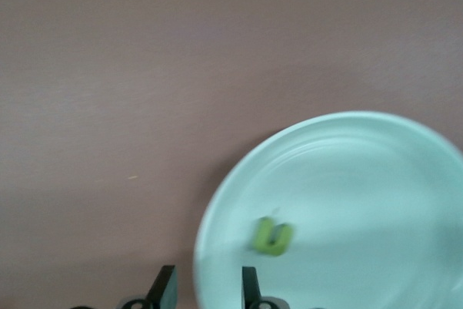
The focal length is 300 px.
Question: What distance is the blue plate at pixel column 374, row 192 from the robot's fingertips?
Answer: ~131 mm

